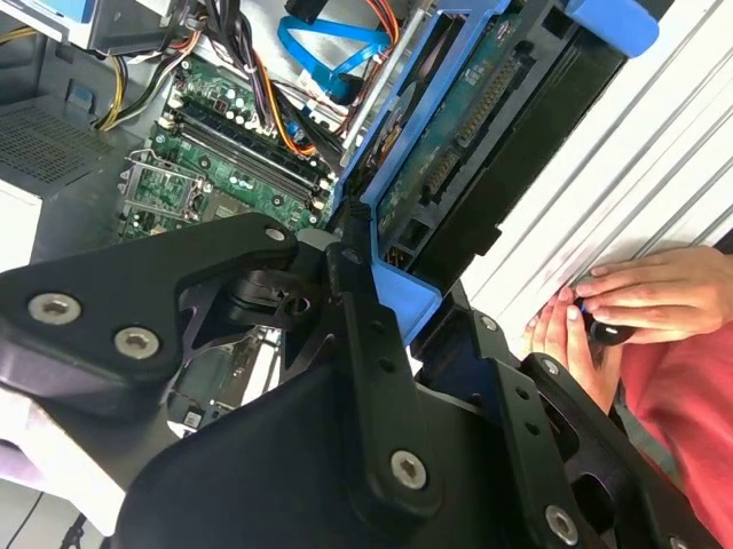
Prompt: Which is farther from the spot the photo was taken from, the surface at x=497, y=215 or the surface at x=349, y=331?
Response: The surface at x=497, y=215 is the farther one.

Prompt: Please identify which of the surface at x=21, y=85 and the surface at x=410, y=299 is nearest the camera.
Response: That's the surface at x=410, y=299.

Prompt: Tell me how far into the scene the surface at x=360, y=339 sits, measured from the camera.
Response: About 8.2 cm from the camera.

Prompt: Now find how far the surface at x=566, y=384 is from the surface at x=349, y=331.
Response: Just about 6.2 cm.

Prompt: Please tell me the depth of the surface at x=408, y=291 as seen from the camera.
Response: That's 12.1 cm.

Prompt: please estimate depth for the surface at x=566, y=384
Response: Roughly 11.2 cm from the viewpoint.

